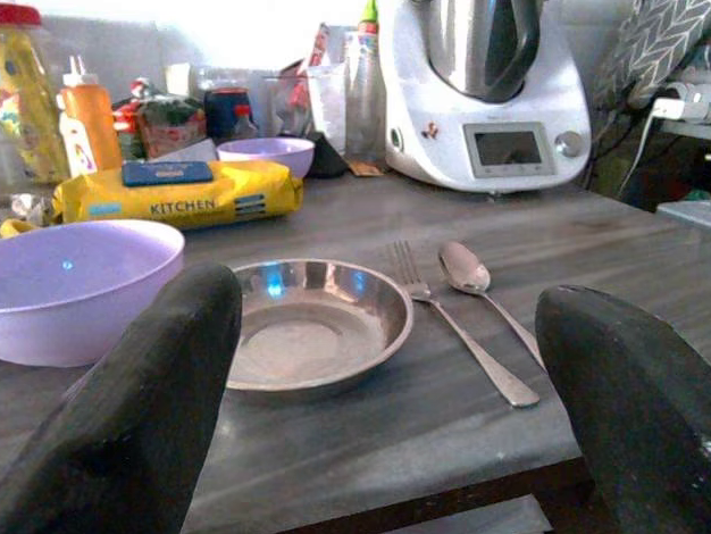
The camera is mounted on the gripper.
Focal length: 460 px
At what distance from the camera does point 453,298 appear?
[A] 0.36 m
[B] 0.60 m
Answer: [A]
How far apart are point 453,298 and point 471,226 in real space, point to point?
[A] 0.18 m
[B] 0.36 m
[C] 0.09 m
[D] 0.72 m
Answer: [A]
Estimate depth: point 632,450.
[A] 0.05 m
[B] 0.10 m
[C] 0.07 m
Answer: [C]
